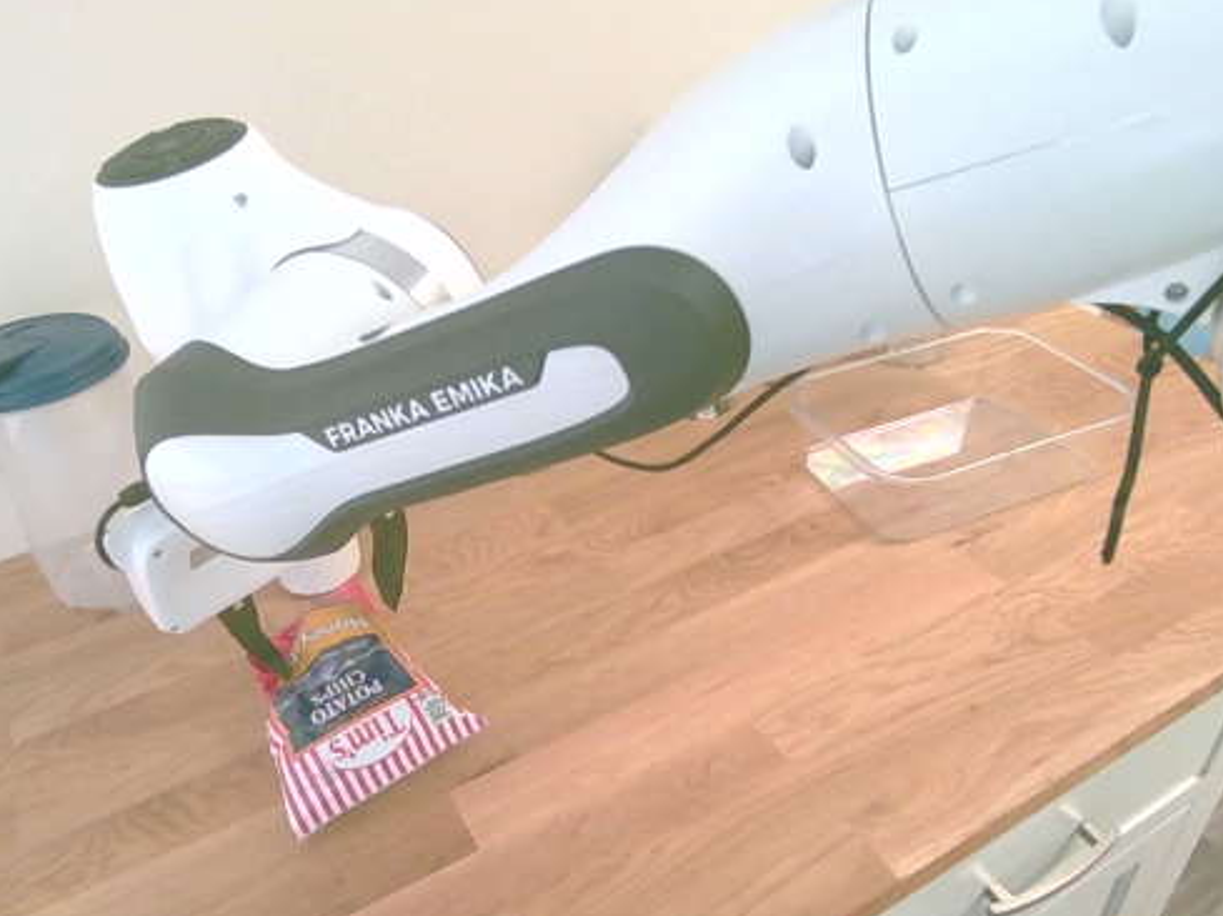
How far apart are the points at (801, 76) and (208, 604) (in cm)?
43.3
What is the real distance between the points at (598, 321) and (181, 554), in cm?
33.6
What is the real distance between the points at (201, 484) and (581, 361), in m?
0.161
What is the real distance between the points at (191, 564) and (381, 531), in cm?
13.0
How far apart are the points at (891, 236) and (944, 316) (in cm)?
4.2
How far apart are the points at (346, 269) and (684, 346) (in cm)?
18.6
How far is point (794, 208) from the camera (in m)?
0.283
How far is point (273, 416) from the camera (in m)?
0.349
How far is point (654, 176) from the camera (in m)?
0.298
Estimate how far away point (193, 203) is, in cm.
41.5
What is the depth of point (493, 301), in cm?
31.2
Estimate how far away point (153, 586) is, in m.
0.531
